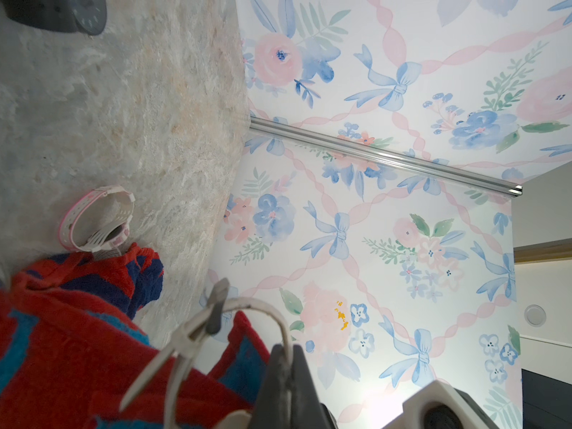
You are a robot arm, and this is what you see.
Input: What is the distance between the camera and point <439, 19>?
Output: around 17.3 inches
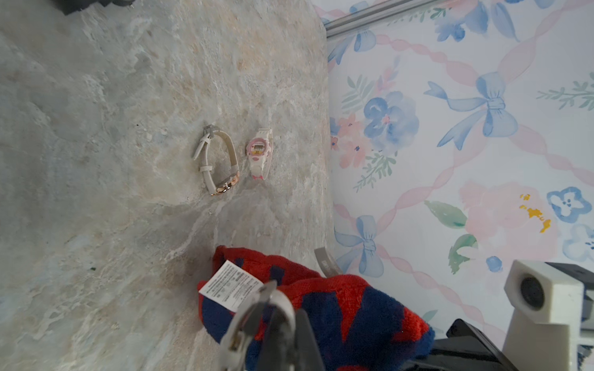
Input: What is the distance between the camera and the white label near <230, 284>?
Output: around 8.5 inches
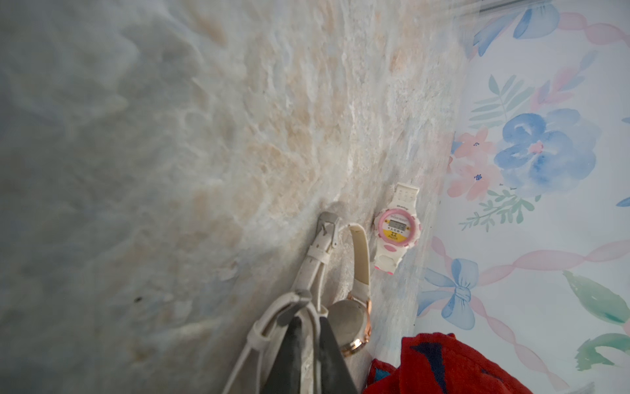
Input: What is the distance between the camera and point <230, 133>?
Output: around 2.6 inches
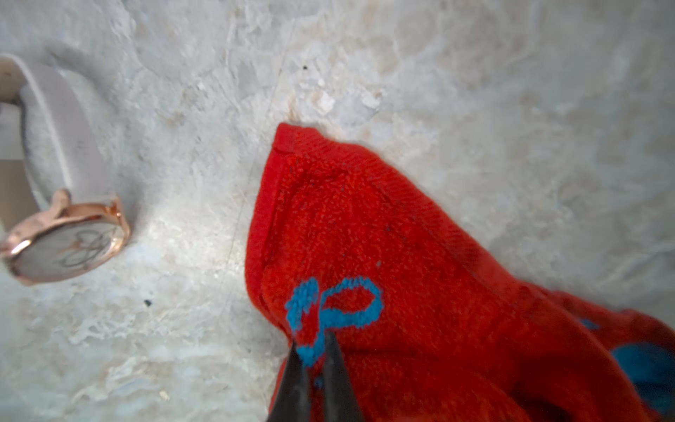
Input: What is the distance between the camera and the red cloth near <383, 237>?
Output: around 3.6 inches
